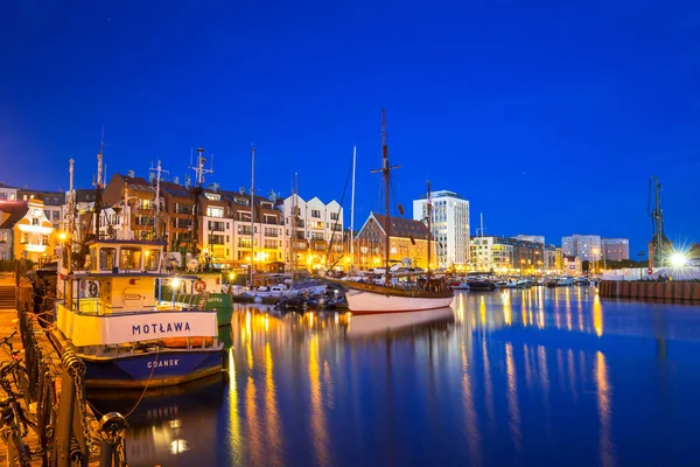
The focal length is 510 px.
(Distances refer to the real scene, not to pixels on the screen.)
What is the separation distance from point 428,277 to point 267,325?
3297 centimetres

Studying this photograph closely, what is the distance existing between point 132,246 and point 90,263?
2248 millimetres

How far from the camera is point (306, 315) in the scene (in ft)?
187

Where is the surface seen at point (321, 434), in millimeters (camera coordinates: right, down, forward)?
(-961, 6768, 17281)

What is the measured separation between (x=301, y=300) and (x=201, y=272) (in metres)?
25.1

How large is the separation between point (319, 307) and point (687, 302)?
176ft

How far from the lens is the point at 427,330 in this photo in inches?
1789

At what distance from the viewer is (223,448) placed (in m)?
15.8

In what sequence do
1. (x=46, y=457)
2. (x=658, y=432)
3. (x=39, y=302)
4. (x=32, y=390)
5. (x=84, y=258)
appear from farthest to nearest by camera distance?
(x=39, y=302), (x=84, y=258), (x=658, y=432), (x=32, y=390), (x=46, y=457)

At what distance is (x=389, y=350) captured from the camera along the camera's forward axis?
34469 millimetres

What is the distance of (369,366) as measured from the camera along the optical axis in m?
29.2

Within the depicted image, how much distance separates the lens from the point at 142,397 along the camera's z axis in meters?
19.8

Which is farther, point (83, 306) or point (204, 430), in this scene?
point (83, 306)

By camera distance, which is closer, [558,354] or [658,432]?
[658,432]

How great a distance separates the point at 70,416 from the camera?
7066mm

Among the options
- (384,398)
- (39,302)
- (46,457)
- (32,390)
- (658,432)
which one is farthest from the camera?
(39,302)

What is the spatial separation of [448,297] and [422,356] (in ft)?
132

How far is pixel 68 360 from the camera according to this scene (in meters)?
7.20

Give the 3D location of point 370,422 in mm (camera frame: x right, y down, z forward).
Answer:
(745, 6875, 18750)

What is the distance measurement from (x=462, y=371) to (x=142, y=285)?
55.3 feet

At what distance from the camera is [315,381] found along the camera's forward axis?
992 inches

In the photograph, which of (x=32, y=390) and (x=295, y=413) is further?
(x=295, y=413)

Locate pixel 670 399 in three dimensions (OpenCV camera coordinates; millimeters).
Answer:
(13867, 7199, 22250)
